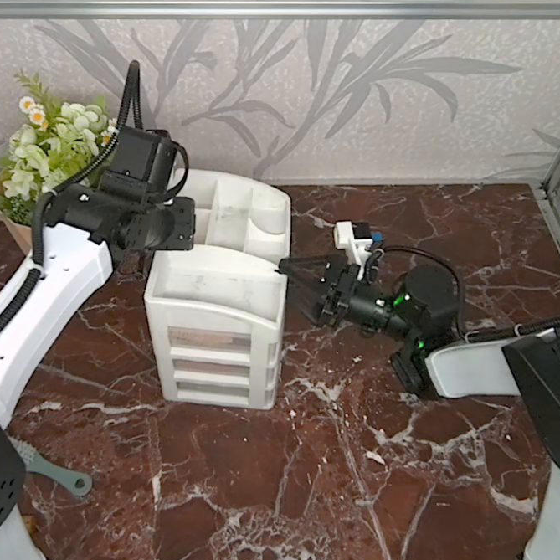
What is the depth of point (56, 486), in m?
0.861
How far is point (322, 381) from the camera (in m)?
0.965
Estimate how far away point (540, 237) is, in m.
1.157
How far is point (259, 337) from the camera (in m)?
0.775
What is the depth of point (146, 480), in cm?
86.7
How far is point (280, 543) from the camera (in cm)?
81.2
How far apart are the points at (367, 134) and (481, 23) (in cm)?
27.8
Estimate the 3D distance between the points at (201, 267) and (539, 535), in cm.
48.6
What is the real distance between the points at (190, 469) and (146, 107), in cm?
63.5
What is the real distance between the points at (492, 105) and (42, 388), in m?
0.933
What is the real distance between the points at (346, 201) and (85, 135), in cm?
56.9
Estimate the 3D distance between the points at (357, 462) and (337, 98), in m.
0.626
